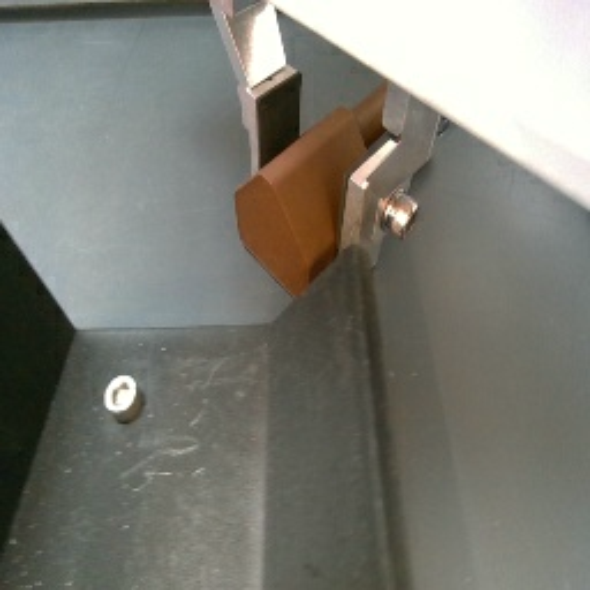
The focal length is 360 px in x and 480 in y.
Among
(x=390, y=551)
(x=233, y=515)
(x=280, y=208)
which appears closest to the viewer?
(x=390, y=551)

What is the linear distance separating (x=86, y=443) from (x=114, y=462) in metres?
0.011

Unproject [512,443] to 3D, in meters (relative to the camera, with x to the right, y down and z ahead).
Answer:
(0.070, 0.034, 0.111)

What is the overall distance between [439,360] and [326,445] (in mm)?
59

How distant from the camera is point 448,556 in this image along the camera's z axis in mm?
97

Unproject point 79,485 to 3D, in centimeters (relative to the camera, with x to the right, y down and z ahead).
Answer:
(-6.0, 4.0, 10.3)

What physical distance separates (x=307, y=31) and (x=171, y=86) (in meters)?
0.095

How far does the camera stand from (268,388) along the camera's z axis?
11.5cm

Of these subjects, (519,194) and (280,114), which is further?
(519,194)

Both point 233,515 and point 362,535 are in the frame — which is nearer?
point 362,535

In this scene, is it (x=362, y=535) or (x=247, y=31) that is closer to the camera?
(x=362, y=535)

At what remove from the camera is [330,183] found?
0.131 m

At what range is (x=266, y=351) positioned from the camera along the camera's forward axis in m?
0.122

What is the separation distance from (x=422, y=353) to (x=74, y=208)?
160 mm

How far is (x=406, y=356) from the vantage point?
0.126m

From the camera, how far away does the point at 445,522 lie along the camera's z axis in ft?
0.332

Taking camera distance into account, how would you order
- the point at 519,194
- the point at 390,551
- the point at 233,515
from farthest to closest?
the point at 519,194 > the point at 233,515 > the point at 390,551

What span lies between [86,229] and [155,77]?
3.89 inches

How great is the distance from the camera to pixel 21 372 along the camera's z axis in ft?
0.338

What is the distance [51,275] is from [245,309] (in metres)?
0.084

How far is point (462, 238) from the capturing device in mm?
151

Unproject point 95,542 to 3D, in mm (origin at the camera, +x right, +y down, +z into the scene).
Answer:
(-52, 49, 96)

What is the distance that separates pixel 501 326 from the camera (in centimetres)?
13.0
